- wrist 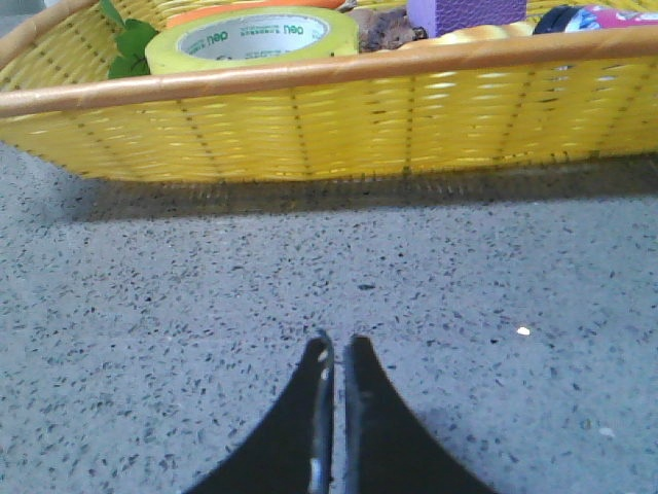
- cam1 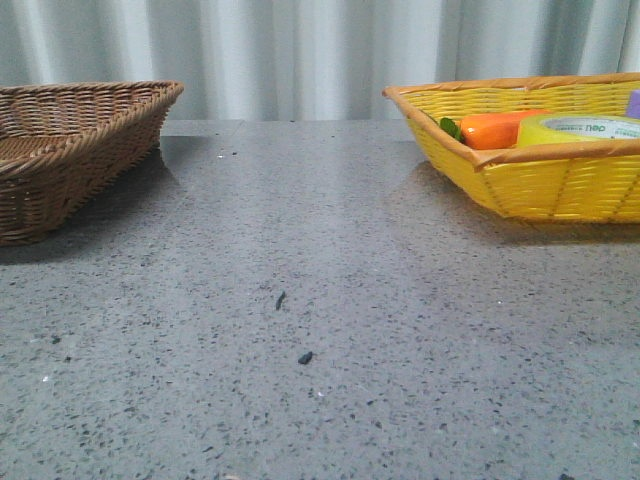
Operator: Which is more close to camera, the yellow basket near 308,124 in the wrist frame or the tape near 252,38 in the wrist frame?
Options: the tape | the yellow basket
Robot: the yellow basket
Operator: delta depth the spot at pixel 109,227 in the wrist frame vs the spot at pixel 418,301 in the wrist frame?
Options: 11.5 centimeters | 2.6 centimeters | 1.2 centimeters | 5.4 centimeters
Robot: 5.4 centimeters
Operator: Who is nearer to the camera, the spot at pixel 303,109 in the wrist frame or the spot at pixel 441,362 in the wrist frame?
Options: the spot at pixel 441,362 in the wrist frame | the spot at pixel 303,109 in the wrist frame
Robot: the spot at pixel 441,362 in the wrist frame
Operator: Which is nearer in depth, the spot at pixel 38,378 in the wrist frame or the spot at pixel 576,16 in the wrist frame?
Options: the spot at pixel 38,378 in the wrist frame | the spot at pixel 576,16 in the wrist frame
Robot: the spot at pixel 38,378 in the wrist frame
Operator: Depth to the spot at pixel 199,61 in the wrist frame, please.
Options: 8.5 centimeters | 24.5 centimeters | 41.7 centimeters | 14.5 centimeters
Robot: 24.5 centimeters
